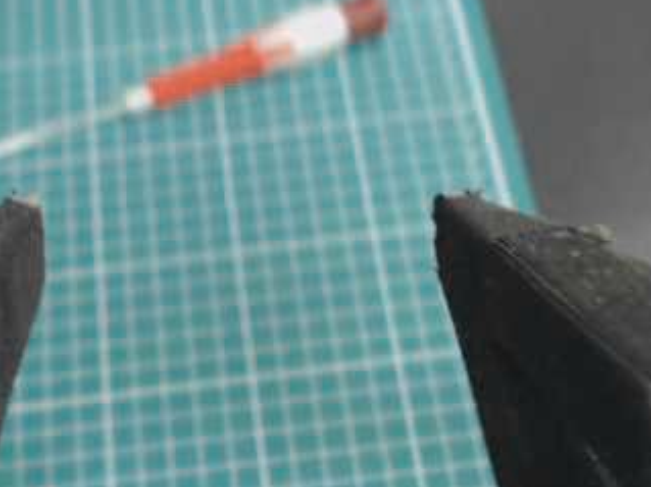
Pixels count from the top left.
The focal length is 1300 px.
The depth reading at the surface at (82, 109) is 19.8 in.
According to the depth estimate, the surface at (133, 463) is 16.9 in from the camera.
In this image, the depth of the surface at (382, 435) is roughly 17.1 in.
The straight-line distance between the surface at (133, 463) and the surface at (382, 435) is 3.2 in.
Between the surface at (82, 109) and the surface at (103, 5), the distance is 2.1 in.
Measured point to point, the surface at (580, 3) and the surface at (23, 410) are 10.7 in apart.
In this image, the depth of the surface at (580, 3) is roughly 20.7 in.
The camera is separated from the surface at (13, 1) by 20.8 in.
